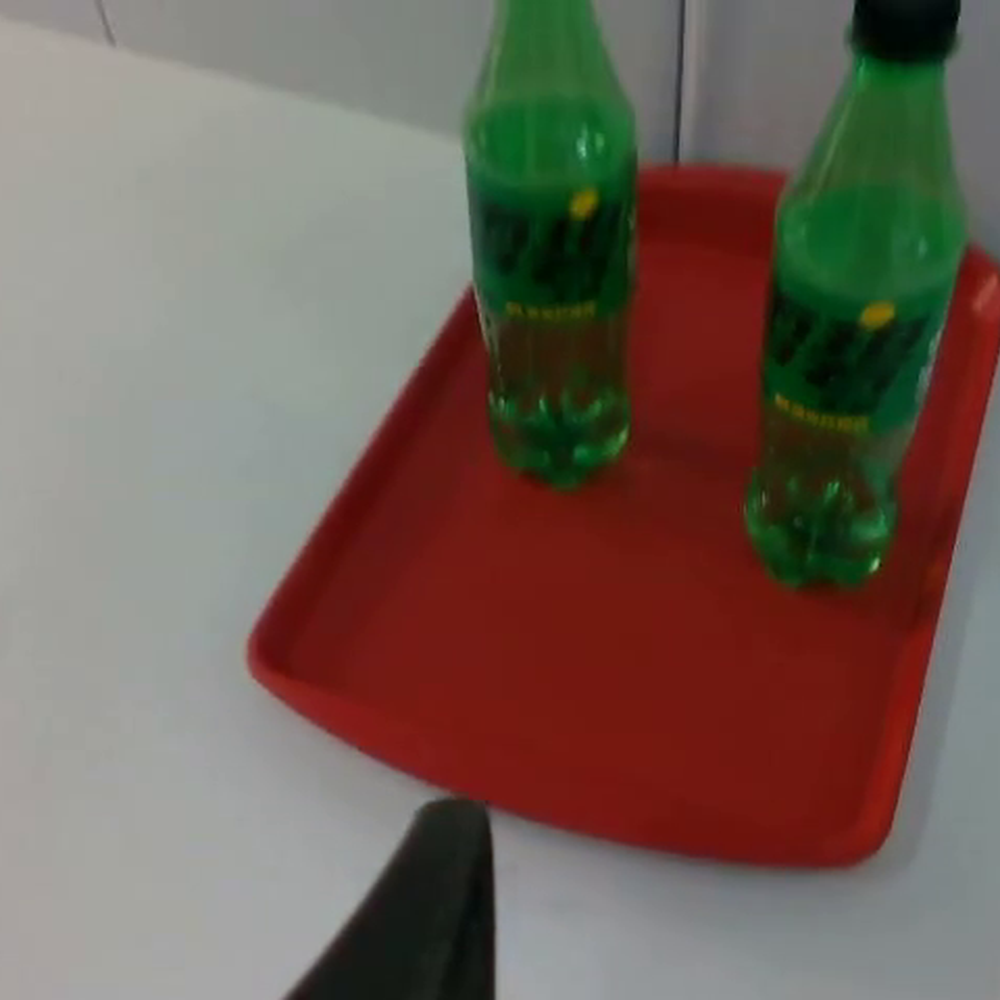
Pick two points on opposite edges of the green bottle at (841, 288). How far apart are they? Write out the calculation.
True size ≈ 5.7 cm
Opposite edges: (771, 281), (948, 300)
Size in the image = √((948 − 771)² + (300 − 281)²) = 178 px
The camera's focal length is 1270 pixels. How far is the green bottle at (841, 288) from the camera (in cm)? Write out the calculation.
Depth = focal length × true size ÷ size in the image = 1270 × 5.7 ÷ 178 = 40.7 cm
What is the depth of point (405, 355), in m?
0.64
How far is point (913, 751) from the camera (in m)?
0.48
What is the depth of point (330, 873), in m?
0.46
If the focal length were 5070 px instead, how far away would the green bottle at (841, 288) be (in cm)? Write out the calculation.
Depth = focal length × true size ÷ size in the image = 5070 × 5.7 ÷ 178 = 162.4 cm
